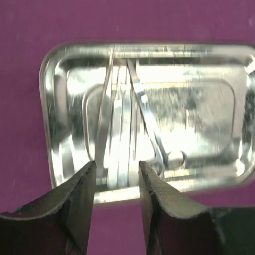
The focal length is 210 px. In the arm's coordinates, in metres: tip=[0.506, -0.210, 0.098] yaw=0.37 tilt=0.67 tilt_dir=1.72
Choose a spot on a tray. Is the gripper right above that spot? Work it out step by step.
Tray: pixel (45, 106)
Going straight down, the gripper lands at: (108, 138)
Offset right in the picture ≈ -0.062 m
Offset up in the picture ≈ 0.035 m
Picture right, in the arm's axes = (cos(yaw), sin(yaw)) = (cos(0.37), sin(0.37)) = (0.932, 0.362)
Picture up, in the arm's axes = (-sin(yaw), cos(yaw)) = (-0.362, 0.932)
Move = offset right * picture right + offset up * picture up = -0.062 * (0.932, 0.362) + 0.035 * (-0.362, 0.932) = (-0.070, 0.010) m
Target = tip + move = (0.506, -0.210) + (-0.070, 0.010) = (0.436, -0.200) m
Distance to move = sqrt((-0.070)^2 + 0.010^2) = 0.071 m
Lined up (within 0.02 m)? 0.071 >= 0.02, so no
